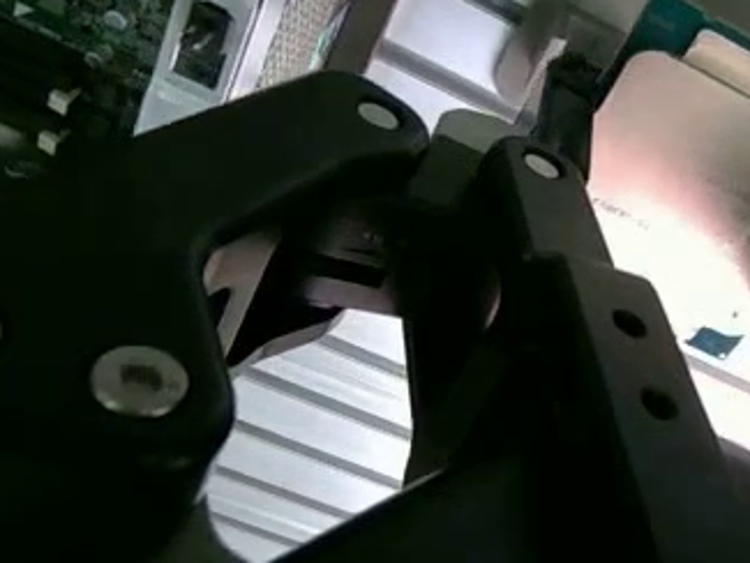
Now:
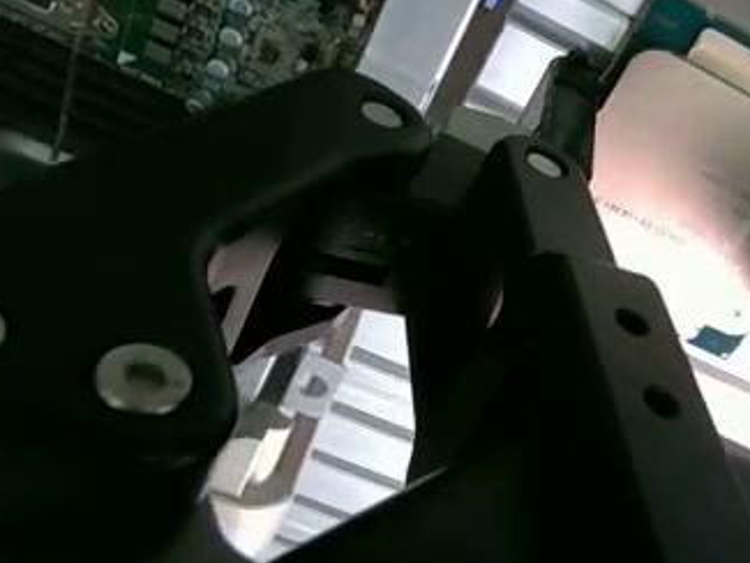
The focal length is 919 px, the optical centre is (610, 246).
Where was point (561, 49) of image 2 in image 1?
[470, 2]
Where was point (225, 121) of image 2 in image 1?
on the gripper
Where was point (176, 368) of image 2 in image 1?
on the gripper
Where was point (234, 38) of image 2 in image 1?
out of view
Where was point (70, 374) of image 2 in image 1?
on the gripper
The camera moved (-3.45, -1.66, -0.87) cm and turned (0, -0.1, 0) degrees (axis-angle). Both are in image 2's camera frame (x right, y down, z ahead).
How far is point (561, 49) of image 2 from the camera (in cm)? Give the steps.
Match in image 1: (470, 2)
Lens distortion: small
With the camera's turn undone = (470, 2) rotated by (0, 0.1, 0) degrees = (472, 2)
Parallax in x = 472 - 561 = -89 px
Pixels from centre = 472 - 610 = -138 px
Depth = (focal length * move right - pixels from centre * move ahead) / parallax = (919 * (-3.45) - (-138) * (-0.87)) / (-89) = (-3170.55 - 120.06) / (-89) = -3290.61 / (-89) = 37.0 cm
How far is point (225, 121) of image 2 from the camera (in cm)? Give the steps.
Match in image 1: it moves with the camera, so can't triangulate
Estimated depth ≈ 9.7 cm
